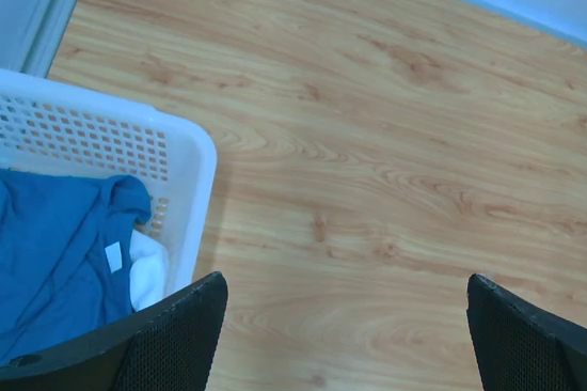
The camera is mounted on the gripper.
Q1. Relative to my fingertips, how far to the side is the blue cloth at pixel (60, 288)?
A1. 26.1 cm left

